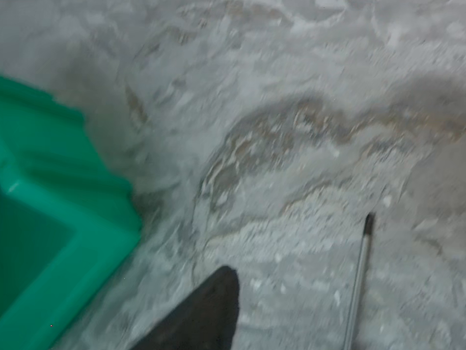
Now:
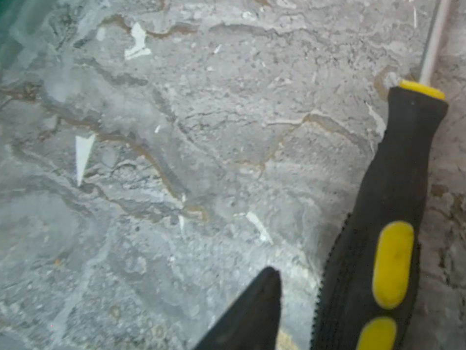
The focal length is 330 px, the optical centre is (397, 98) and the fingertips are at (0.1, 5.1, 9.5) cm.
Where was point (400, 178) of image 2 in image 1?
out of view
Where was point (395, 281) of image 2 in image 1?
out of view
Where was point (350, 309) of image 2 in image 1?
out of view
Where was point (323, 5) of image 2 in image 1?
[289, 309]
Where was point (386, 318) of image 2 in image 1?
out of view
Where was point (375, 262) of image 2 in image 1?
out of view
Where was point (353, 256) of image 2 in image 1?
out of view
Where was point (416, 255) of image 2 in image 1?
out of view
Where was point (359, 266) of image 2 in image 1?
out of view
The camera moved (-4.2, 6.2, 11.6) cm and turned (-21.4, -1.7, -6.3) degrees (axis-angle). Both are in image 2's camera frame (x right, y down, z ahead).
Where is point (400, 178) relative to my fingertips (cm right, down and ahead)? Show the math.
Same point in image 1: out of view, so can't triangulate
Depth by eye ≈ 9.1 cm
Right of the camera = (x − centre x) × depth / focal length = (400 − 397) × 9.1 / 330 = 0.1 cm
Down from the camera = (y − centre y) × depth / focal length = (178 − 98) × 9.1 / 330 = 2.2 cm
Offset = (right, down, depth) − fingertips = (0.1, 2.2, 9.1) − (0.1, 5.1, 9.5) = (0.0, -2.9, -0.4) cm
Is that point where the fingertips would close? no
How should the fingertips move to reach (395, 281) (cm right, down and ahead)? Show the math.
Same point in image 1: out of view, so can't triangulate
Depth by eye ≈ 8.6 cm
Right of the camera ≈ 0.0 cm
Down from the camera ≈ 4.5 cm
Offset = (right, down, depth) − fingertips = (0.0, 4.5, 8.6) − (0.1, 5.1, 9.5) = (-0.1, -0.6, -0.9) cm
Is that point where the fingertips would close? yes
